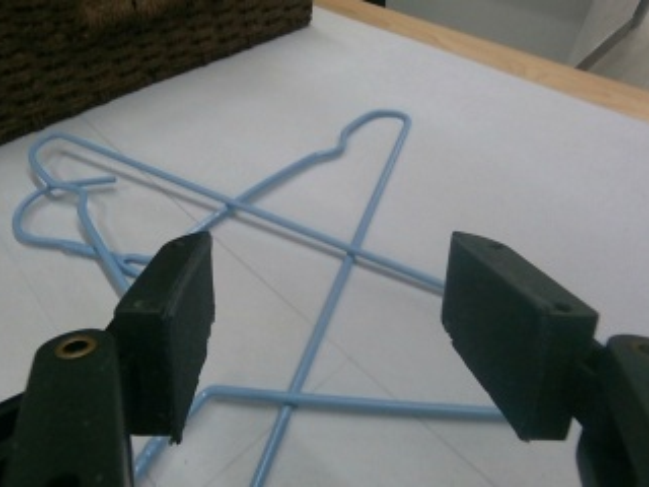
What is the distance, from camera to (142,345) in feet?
0.226

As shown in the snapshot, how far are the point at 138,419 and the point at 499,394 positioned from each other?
6.6 cm

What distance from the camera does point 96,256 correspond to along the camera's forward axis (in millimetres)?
233

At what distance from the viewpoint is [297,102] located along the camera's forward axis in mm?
349

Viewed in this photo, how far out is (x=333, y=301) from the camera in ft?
0.721

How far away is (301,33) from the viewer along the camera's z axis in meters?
0.440

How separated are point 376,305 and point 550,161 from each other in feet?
0.572

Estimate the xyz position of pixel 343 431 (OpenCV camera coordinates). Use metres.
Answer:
(0.007, 0.075, 0.177)

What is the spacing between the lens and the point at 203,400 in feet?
0.593

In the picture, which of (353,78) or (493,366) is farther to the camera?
(353,78)

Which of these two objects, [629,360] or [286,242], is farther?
[286,242]

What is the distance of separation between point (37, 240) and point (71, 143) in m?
0.102

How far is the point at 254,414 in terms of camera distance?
179 mm

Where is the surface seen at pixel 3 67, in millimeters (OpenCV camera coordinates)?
(-216, -118, 278)

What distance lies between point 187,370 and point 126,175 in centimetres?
23.9

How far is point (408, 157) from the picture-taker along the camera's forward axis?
30.4 centimetres

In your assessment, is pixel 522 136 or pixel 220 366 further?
pixel 522 136
